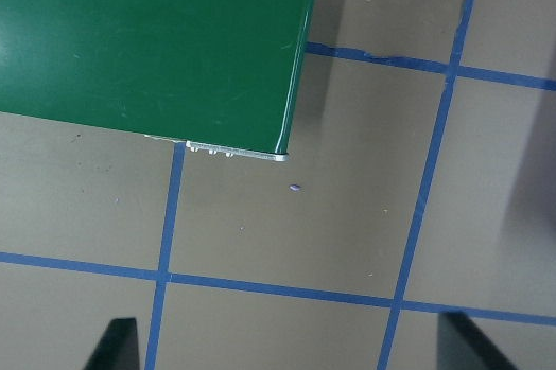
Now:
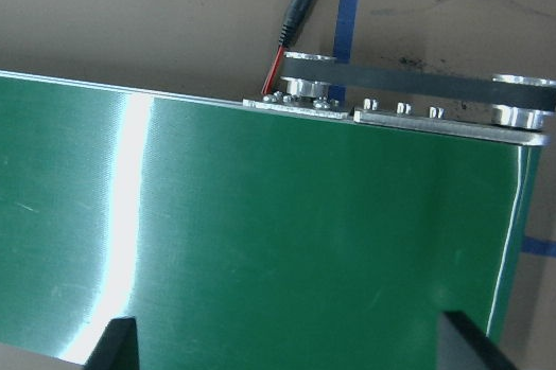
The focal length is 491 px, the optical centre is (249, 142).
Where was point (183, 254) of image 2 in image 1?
[102, 31]
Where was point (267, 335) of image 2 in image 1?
[160, 83]
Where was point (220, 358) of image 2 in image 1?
[128, 102]
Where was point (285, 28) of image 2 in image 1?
out of view
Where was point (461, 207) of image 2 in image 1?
out of view
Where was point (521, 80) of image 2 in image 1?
out of view
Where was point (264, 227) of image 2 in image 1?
[158, 10]
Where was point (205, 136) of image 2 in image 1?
out of view
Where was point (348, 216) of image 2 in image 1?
[212, 2]
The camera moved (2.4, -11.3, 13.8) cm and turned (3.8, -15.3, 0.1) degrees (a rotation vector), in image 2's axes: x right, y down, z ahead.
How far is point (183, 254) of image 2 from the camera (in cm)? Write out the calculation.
Match in image 1: (102, 31)
Lens distortion: small
With the camera's turn undone = (102, 31) rotated by (-3.8, 15.3, -0.1) degrees = (238, 69)
Shift in y = 69 - 254 = -185 px
Pixels from centre = 69 - 142 = -73 px
Depth = (focal length · move down - pixels from centre · move ahead) / shift = (491 · (-11.3) - (-73) · 13.8) / (-185) = (-5548.3 - (-1007.4)) / (-185) = -4540.9 / (-185) = 24.5 cm
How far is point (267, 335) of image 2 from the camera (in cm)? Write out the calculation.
Match in image 1: (160, 83)
Lens distortion: small
With the camera's turn undone = (160, 83) rotated by (-3.8, 15.3, -0.1) degrees = (292, 117)
Shift in y = 117 - 335 = -218 px
Pixels from centre = 117 - 142 = -25 px
Depth = (focal length · move down - pixels from centre · move ahead) / shift = (491 · (-11.3) - (-25) · 13.8) / (-218) = (-5548.3 - (-345)) / (-218) = -5203.3 / (-218) = 23.9 cm
